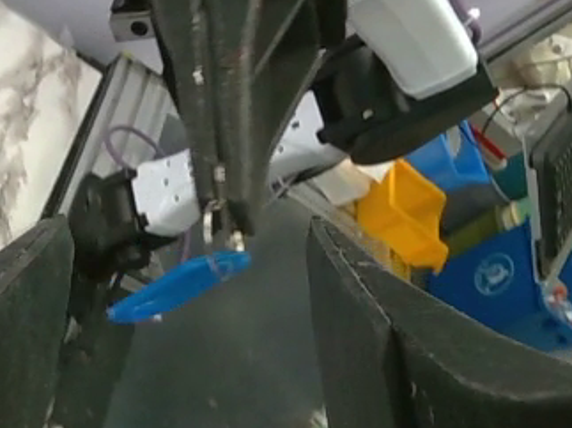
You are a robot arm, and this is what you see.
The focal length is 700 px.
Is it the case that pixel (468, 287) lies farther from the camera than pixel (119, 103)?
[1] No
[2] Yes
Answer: 2
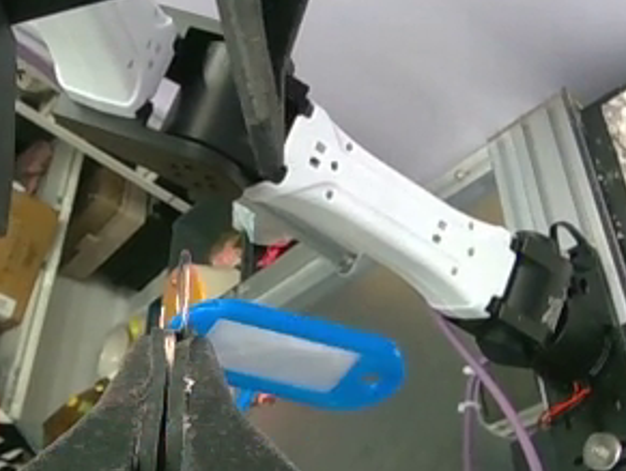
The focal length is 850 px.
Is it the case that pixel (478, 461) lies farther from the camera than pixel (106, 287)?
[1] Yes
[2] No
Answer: 2
